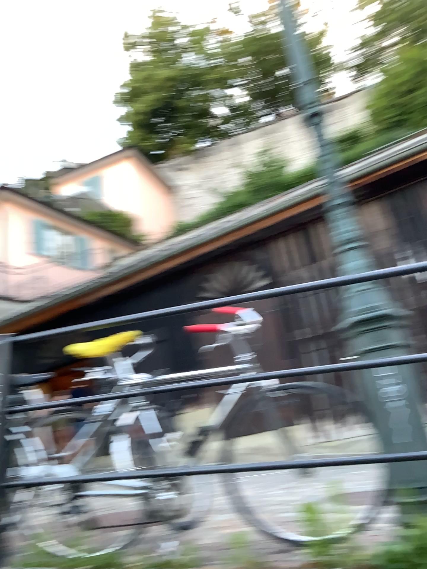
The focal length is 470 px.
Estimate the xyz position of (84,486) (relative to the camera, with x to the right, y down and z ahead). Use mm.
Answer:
(-569, 927, 2107)

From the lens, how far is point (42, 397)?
200 centimetres

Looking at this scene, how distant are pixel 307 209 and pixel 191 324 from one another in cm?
81

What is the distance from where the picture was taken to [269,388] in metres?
1.89

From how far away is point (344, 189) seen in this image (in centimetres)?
210

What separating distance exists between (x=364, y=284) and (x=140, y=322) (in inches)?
36.1

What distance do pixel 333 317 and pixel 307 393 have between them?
0.32 metres

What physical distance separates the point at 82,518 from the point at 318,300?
2.08 meters

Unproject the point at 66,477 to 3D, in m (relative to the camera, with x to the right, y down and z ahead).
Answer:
(-0.65, 0.89, 2.12)

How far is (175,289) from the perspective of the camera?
2.09 meters

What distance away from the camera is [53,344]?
6.81ft

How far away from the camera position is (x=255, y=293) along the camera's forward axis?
1.85m

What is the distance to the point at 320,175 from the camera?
2.20m

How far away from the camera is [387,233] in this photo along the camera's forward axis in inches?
74.8

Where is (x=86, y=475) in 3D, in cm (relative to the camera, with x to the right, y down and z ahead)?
(-54, 85, 205)

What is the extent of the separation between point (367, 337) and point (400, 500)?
0.58 metres

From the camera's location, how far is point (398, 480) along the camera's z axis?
1705 millimetres
